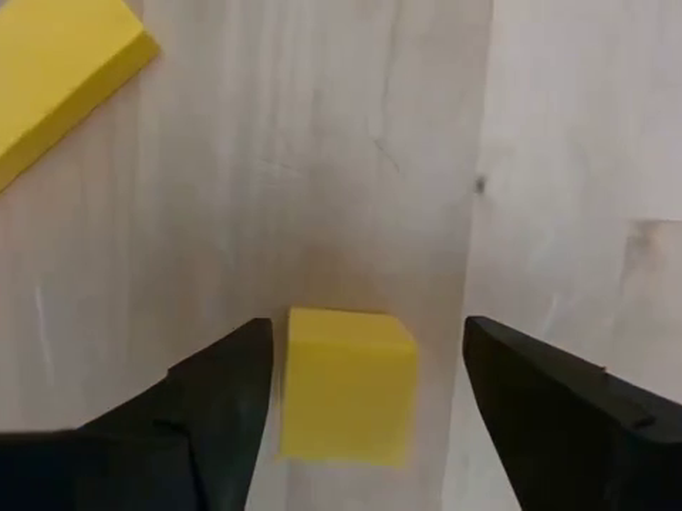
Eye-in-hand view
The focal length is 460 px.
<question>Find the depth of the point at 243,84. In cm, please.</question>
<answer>11.7 centimetres</answer>
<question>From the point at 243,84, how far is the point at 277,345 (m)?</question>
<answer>0.069 metres</answer>
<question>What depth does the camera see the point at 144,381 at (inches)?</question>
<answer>4.8 inches</answer>
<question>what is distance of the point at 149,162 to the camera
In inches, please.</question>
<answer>4.6 inches</answer>
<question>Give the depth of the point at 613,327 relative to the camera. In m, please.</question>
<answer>0.132 metres</answer>
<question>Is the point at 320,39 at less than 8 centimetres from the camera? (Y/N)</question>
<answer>N</answer>
